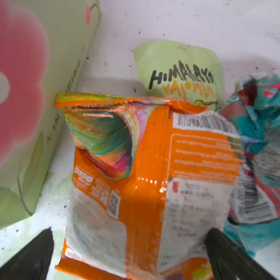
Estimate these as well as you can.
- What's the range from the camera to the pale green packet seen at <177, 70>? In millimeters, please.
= 138
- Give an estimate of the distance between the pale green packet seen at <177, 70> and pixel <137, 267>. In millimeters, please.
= 138
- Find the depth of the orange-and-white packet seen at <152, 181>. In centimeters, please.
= 7.3
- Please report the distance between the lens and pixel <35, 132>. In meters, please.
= 0.092
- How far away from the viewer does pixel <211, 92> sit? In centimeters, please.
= 14.7
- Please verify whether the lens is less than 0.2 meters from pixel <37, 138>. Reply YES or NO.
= YES.
